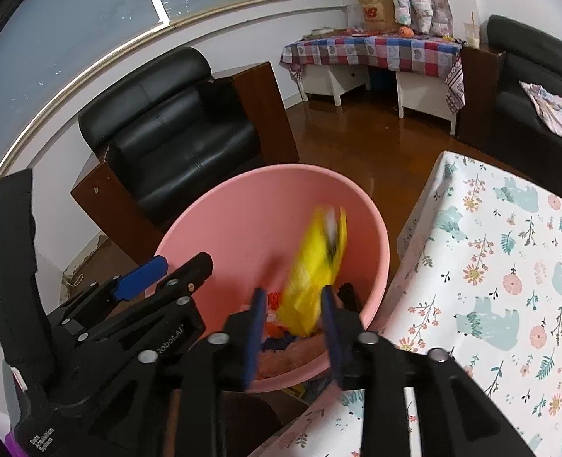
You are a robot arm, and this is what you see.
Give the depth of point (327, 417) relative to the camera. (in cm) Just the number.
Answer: 12.0
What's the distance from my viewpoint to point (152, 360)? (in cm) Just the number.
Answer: 6.2
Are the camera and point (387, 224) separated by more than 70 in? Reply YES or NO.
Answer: NO
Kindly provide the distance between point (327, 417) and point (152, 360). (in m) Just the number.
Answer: 0.125
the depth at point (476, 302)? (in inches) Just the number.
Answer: 5.4
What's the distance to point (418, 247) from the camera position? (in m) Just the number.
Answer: 0.199
